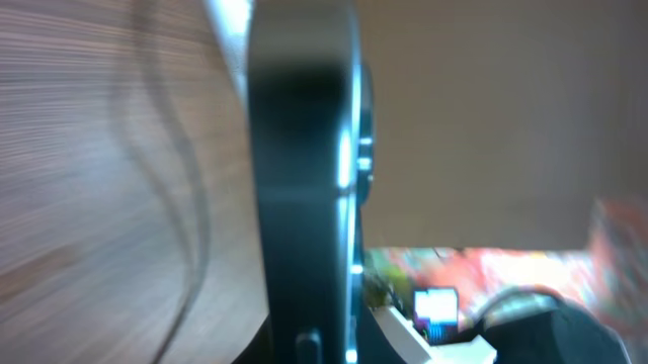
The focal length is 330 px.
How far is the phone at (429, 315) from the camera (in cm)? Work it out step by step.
Real size ≈ 33.7 cm
Opposite edges: (414, 315), (458, 315)
Apparent size = 458 − 414 = 44 px
Distance from the camera = focal length × real size / apparent size = 330 × 33.7 / 44 = 252.8 cm
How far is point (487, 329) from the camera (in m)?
0.219
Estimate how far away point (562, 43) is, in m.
0.726
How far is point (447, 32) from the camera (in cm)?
75.8
